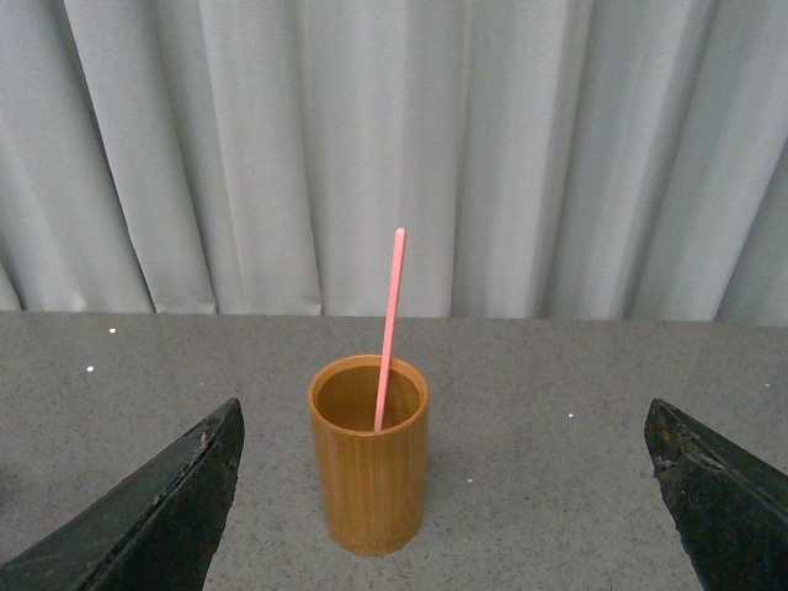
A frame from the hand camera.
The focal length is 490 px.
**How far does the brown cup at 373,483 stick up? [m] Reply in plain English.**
In this pose, the height of the brown cup at 373,483 is 0.129m.

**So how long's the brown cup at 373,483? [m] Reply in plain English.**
Lengthwise, the brown cup at 373,483 comes in at around 0.149m.

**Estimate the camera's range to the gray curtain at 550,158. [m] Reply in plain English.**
The camera sees the gray curtain at 550,158 at a depth of 0.548m.

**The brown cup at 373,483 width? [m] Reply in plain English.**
The brown cup at 373,483 is approximately 0.077m in width.

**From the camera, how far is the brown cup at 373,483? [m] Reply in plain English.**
The photo places the brown cup at 373,483 at a depth of 0.326m.

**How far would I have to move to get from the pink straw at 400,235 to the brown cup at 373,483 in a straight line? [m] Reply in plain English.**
The real-world distance between the pink straw at 400,235 and the brown cup at 373,483 is approximately 0.173m.

